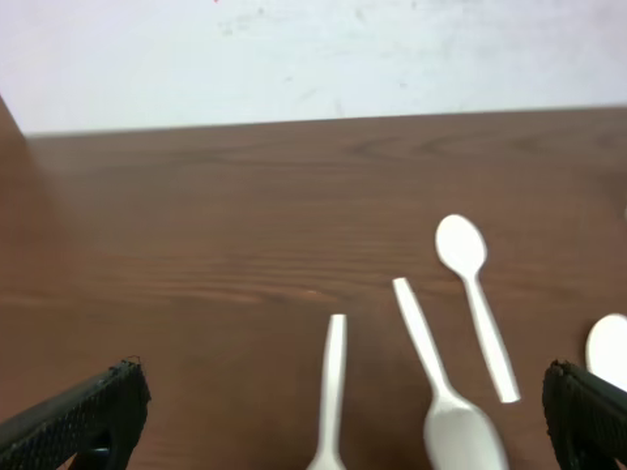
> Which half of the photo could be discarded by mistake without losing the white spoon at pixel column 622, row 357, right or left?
left
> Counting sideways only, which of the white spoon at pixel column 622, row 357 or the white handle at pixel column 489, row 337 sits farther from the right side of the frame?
the white handle
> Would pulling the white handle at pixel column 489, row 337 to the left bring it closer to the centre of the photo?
yes
